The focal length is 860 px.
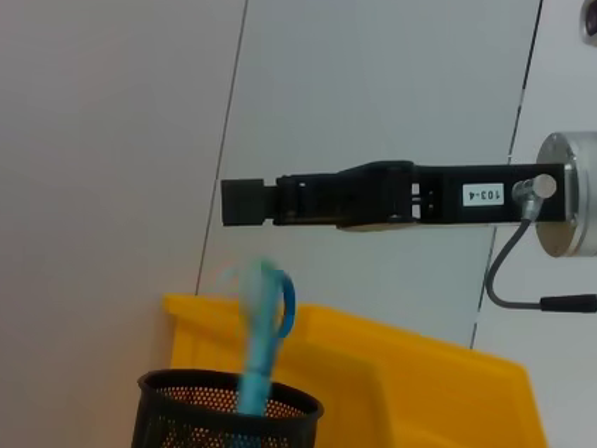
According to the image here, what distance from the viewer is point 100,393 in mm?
525

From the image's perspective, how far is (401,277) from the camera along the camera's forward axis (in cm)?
76.7

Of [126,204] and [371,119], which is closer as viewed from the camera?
[126,204]

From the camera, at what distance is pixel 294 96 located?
0.621 meters

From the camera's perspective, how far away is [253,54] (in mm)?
584

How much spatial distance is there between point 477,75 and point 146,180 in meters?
0.402

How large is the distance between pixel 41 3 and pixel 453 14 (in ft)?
1.347

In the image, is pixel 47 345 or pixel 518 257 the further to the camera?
pixel 518 257

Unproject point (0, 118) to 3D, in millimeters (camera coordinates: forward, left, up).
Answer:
(452, 153, 54)

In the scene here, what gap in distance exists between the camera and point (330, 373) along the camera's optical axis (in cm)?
44.3

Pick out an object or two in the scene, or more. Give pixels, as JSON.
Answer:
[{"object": "blue scissors", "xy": [256, 355]}]

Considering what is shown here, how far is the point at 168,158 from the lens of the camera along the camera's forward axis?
54.1cm

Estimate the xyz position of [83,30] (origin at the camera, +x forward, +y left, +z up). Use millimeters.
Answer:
(483, 117, 105)

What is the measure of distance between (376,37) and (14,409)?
0.388 metres

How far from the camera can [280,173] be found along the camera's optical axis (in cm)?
62.2

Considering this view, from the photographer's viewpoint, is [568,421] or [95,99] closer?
[95,99]

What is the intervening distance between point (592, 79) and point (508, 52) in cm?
8.5

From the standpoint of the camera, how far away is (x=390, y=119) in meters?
0.715
